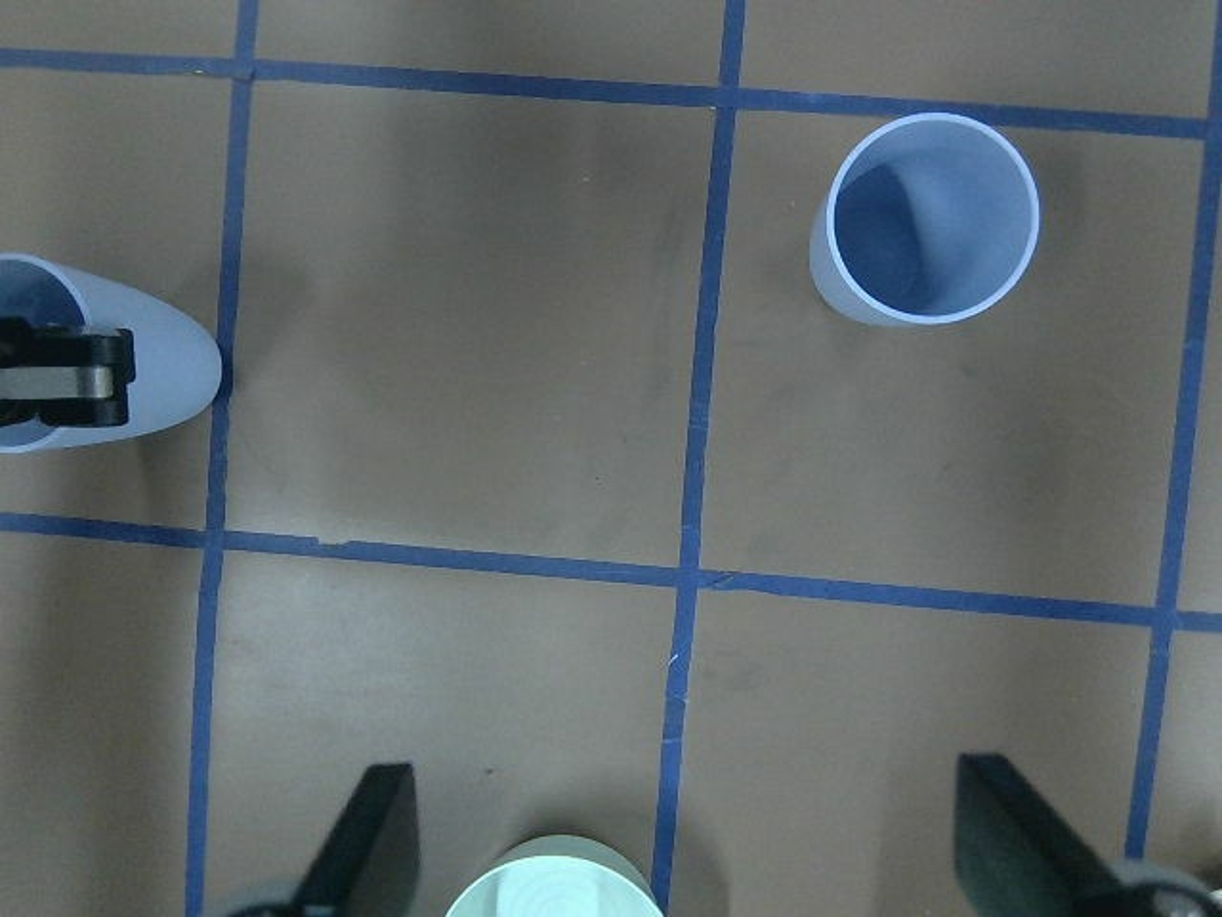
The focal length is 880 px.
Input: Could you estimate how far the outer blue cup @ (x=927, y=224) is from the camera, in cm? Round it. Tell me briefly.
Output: The outer blue cup @ (x=927, y=224) is at a depth of 41 cm.
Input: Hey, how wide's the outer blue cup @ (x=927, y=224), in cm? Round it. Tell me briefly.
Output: To grasp the outer blue cup @ (x=927, y=224), the gripper must open about 8 cm.
